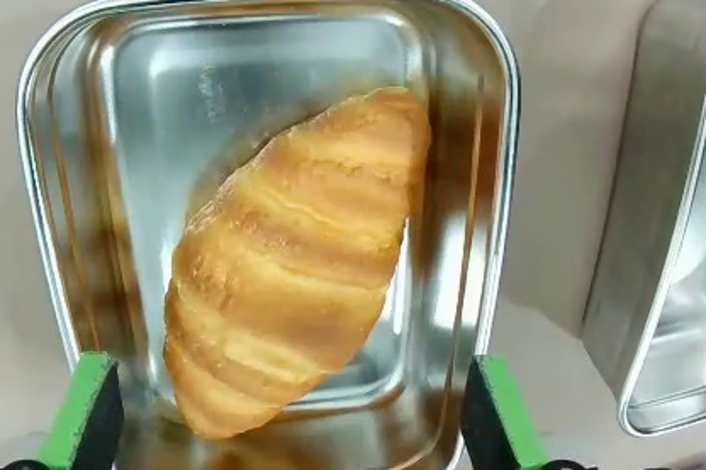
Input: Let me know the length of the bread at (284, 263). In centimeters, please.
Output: Around 12.1 centimeters long.
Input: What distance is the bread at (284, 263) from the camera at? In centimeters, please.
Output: I'd say 17.9 centimeters.
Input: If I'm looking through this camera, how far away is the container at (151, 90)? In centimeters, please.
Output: About 19.5 centimeters.
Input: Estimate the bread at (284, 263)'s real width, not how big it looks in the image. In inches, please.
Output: Roughly 2.6 inches.
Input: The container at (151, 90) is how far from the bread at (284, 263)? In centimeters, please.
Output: roughly 7.1 centimeters
